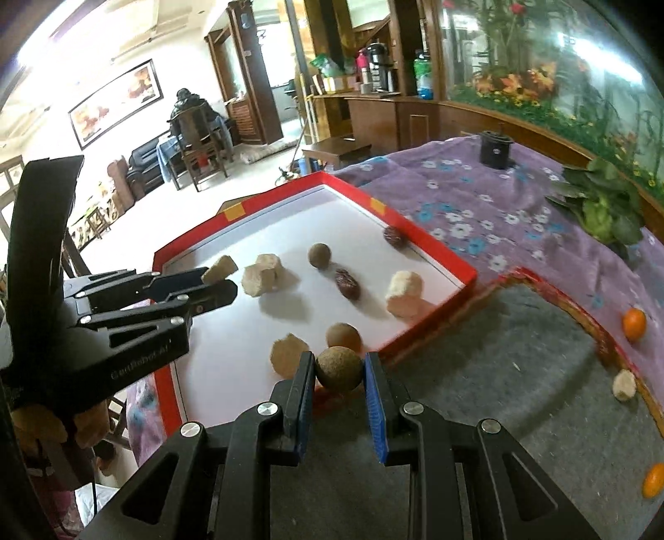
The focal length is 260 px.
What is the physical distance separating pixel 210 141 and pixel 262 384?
122.96 inches

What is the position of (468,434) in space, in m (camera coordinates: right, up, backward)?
(0.042, -0.044, -0.064)

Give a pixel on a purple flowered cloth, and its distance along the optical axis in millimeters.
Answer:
[477, 207], 282 millimeters

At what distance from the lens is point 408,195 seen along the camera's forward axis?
31.4cm

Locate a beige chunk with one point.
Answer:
[623,385]

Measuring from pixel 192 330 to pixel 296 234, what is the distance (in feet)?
0.50

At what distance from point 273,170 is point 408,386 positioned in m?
2.71

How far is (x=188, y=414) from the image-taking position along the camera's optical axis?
162 mm

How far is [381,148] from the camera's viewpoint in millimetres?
1402

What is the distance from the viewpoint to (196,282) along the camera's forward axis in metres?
0.17

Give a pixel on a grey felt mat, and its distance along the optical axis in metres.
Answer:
(497,373), 0.149 metres

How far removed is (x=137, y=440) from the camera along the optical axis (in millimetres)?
139

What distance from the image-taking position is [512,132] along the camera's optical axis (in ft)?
2.59

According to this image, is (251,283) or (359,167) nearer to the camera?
(251,283)

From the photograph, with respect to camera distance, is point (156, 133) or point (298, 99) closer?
point (298, 99)

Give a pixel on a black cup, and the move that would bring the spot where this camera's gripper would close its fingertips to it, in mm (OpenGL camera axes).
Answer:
[496, 149], offset (286, 297, -205)

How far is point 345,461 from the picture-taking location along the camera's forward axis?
130 millimetres

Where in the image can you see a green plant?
[601, 207]

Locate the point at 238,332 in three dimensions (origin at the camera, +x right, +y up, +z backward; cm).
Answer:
(-8.3, -3.2, -20.6)

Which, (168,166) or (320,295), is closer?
(320,295)

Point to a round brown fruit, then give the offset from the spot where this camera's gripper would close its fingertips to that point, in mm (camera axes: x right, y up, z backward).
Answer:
[338, 369], offset (0, 5, 21)

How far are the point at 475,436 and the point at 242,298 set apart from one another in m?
0.22

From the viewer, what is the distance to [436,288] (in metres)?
0.21
